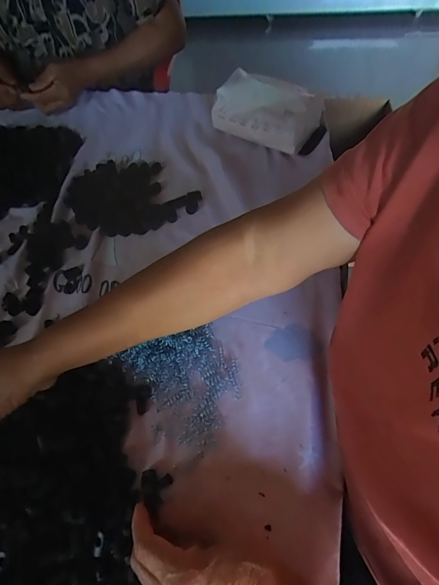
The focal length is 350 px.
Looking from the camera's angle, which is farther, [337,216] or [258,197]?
[258,197]

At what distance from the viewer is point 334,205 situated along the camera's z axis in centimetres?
27.5

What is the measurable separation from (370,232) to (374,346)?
9.3cm

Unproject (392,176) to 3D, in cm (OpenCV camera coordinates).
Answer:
(11.8, -7.9, 24.1)

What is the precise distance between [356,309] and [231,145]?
15.37 inches

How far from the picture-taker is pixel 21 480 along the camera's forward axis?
32.5 centimetres

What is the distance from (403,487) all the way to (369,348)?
0.102 meters

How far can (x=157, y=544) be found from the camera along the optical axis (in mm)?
286

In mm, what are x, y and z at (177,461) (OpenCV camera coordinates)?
(-44, 176, 367)

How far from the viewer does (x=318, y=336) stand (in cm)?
42.0

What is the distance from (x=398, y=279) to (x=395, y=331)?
0.039 m

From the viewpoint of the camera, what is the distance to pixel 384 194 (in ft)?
0.812

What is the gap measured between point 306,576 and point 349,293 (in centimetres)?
25.8

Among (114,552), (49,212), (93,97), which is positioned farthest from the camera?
(93,97)

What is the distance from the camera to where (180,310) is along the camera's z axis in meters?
0.341

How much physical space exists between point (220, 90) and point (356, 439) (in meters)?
0.538

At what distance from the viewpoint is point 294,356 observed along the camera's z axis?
1.352 ft

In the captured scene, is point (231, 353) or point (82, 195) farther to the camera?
point (82, 195)

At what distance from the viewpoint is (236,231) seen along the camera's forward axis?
13.19 inches

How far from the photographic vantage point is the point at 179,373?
1.335 feet

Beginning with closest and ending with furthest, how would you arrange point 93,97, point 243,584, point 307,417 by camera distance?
point 243,584 < point 307,417 < point 93,97

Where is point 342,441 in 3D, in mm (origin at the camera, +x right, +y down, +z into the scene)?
(117, 141, 333)

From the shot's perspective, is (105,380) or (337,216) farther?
(105,380)
